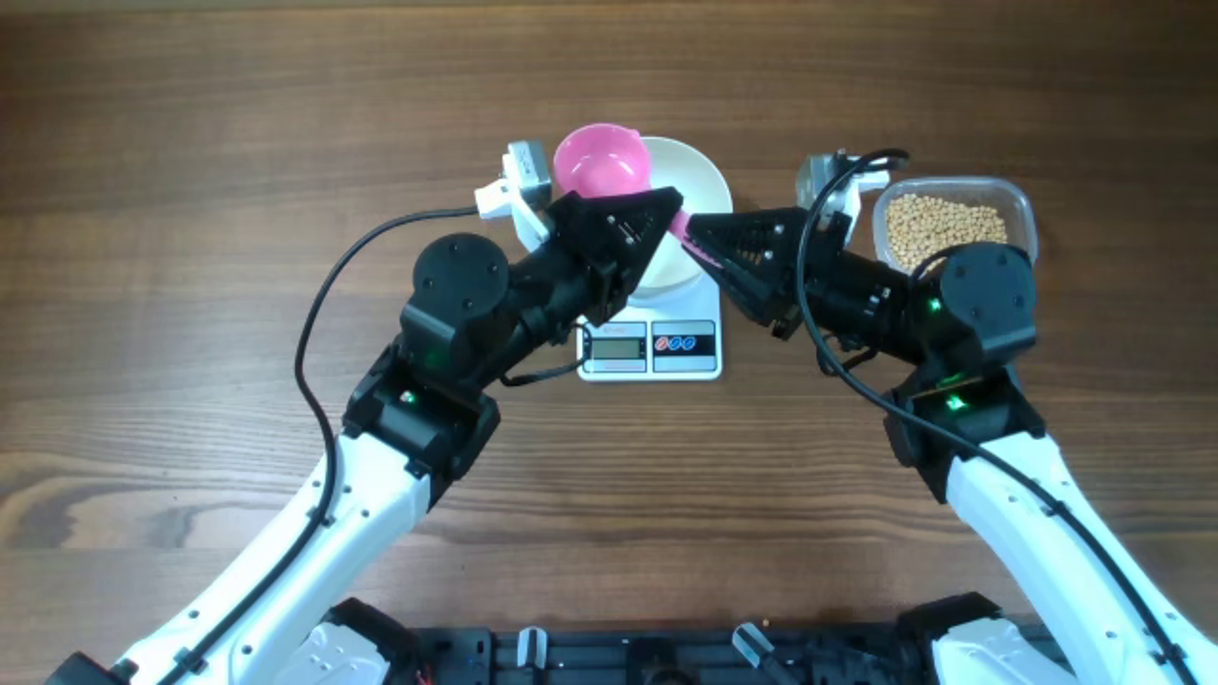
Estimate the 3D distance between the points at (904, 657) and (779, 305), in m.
0.320
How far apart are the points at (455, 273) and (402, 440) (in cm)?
10.9
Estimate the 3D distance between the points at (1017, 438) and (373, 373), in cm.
41.2
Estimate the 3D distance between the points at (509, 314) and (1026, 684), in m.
0.421
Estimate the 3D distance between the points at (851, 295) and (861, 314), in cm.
1.5
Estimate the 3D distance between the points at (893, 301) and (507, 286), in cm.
26.6
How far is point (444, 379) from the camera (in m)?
0.552
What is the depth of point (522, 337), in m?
0.575
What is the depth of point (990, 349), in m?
0.508
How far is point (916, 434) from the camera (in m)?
0.577
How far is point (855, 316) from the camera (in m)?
0.593
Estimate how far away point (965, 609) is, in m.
0.696
